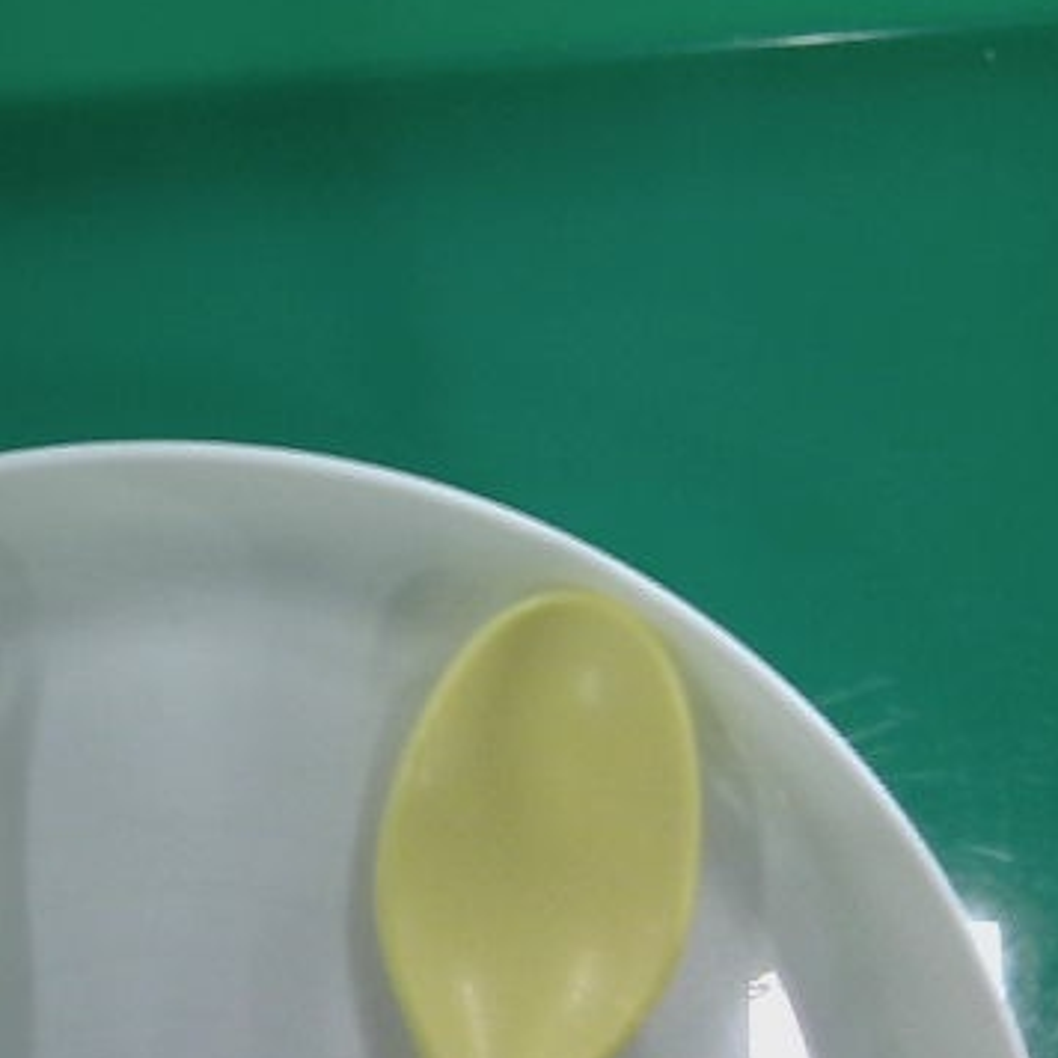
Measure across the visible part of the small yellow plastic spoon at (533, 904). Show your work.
Actual size ≈ 3.4 cm
Edge pixels: (375, 904), (690, 904)
Size in pixels = 690 - 375 = 315 px
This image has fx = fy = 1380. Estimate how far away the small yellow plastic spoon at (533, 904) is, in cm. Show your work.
Distance from the camera = focal length · actual size / size in pixels = 1380 · 3.4 / 315 = 14.9 cm
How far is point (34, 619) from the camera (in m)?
0.15
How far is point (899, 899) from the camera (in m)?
0.14
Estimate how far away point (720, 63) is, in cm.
16.0
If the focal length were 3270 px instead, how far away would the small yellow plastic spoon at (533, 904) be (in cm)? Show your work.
Distance from the camera = focal length · actual size / size in pixels = 3270 · 3.4 / 315 = 35.3 cm
